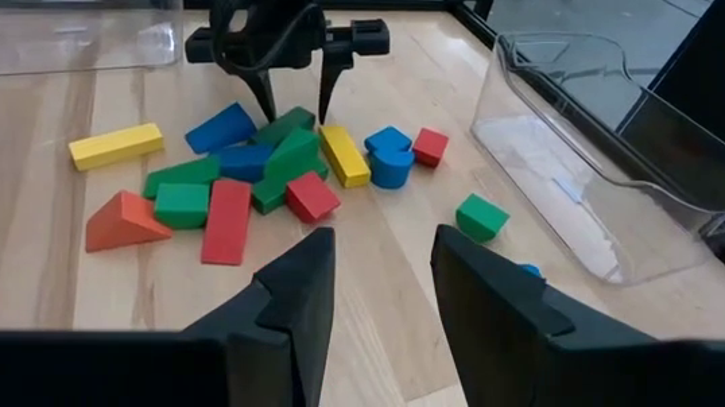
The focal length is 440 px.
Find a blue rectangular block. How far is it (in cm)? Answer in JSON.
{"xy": [227, 130], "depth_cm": 41.6}
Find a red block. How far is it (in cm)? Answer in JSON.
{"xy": [227, 229], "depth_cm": 33.0}
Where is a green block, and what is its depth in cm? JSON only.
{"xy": [481, 218], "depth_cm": 37.0}
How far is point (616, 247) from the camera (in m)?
0.351
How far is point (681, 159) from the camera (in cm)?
43.8
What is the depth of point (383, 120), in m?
0.489
